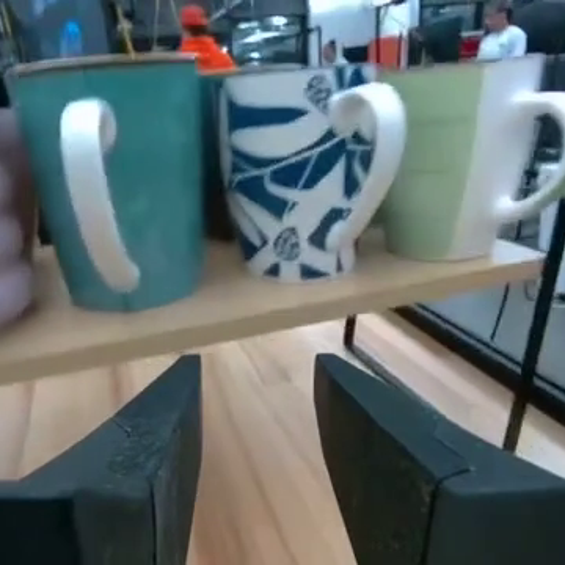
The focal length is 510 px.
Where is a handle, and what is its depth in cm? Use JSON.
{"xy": [88, 126], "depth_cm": 19.2}
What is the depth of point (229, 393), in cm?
44.2
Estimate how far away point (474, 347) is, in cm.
45.1
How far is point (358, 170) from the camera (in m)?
0.257
